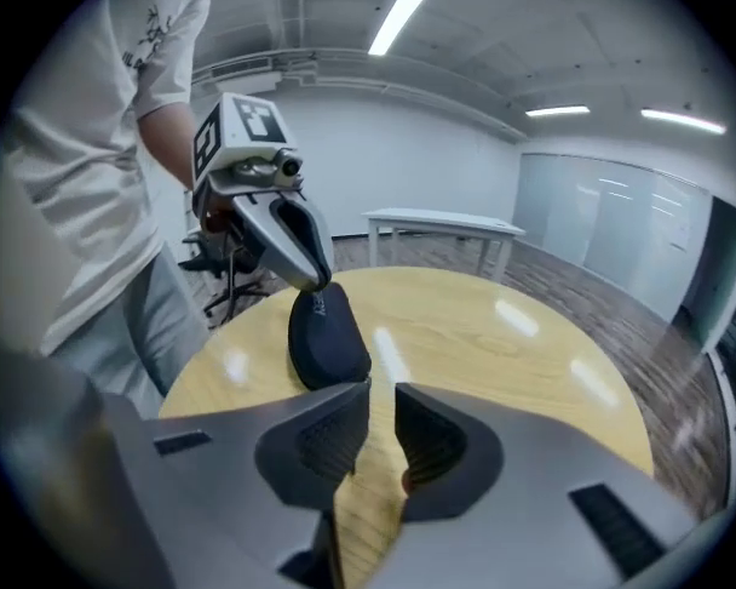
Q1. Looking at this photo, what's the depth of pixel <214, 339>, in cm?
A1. 22.3 cm

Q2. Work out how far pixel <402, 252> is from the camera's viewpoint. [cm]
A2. 288.2 cm

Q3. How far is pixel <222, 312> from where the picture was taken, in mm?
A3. 1506 mm

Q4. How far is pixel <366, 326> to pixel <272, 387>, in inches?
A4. 5.4 in

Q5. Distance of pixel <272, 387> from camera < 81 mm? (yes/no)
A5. no

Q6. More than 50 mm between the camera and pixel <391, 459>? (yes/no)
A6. yes

